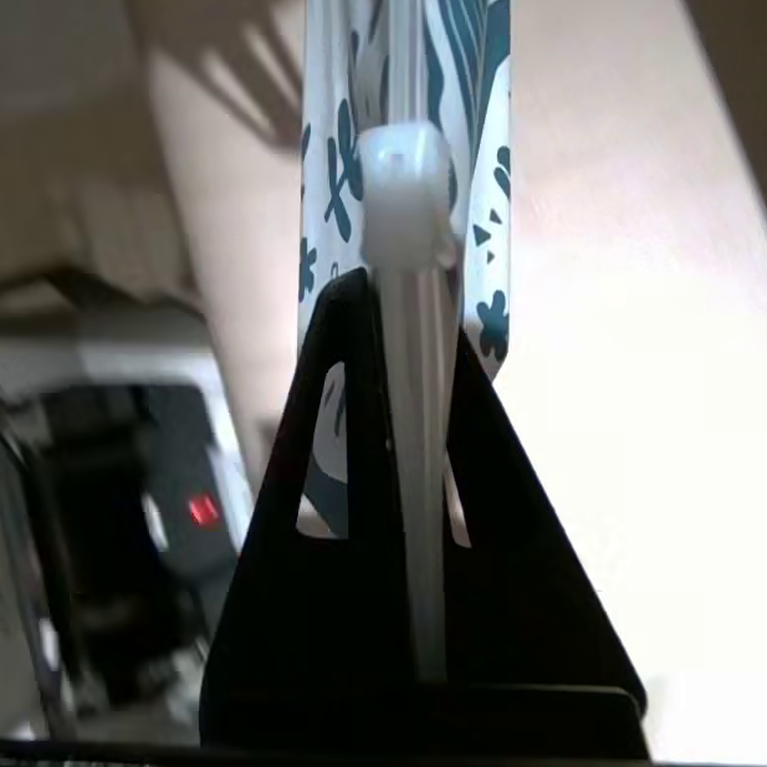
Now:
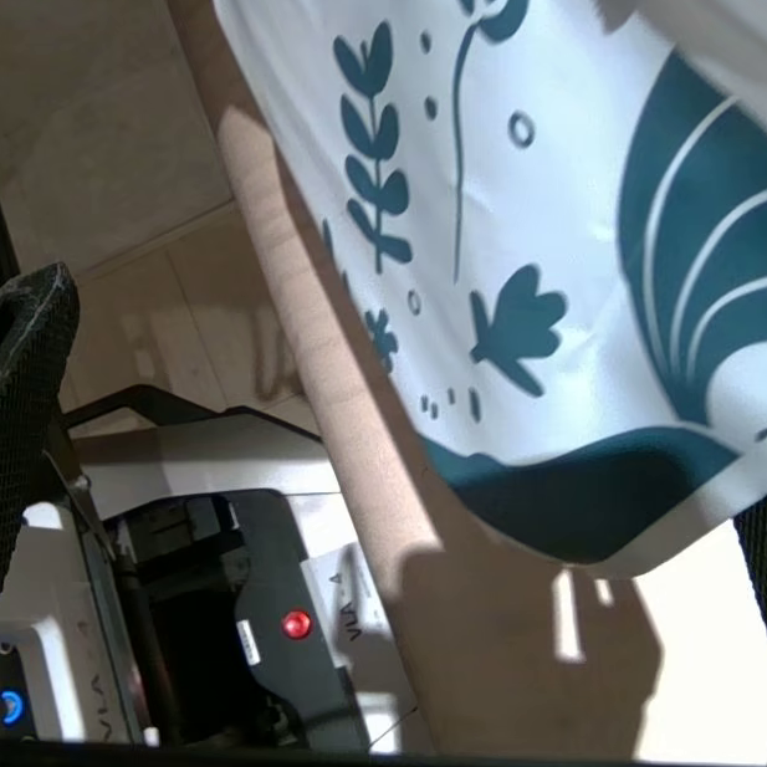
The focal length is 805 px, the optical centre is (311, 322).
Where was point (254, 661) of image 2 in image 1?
[160, 544]
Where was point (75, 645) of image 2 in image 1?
out of view
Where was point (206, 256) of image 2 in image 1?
[141, 127]
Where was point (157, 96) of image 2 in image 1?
out of view
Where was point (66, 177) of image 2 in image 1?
out of view
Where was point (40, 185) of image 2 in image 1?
out of view
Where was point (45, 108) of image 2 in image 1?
out of view
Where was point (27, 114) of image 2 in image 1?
out of view
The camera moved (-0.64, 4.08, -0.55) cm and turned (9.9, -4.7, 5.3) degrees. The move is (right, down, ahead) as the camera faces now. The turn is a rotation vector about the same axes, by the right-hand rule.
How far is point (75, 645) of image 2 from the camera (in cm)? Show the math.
In image 1: out of view, so can't triangulate
Depth ~ 40.7 cm
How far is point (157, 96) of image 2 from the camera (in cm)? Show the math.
In image 1: out of view, so can't triangulate
Depth ~ 131.2 cm
